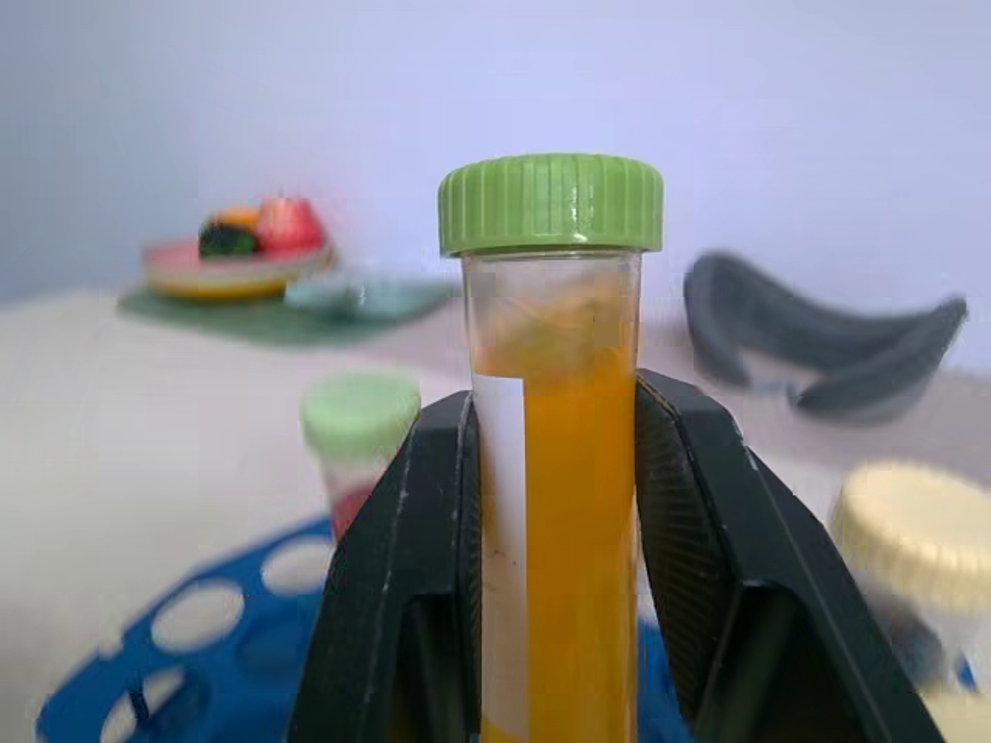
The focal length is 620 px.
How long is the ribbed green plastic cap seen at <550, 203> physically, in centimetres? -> Approximately 3 centimetres.
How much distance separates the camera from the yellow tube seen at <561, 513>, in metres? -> Around 0.08 metres.
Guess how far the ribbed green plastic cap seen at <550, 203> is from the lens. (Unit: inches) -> It's about 3 inches away.
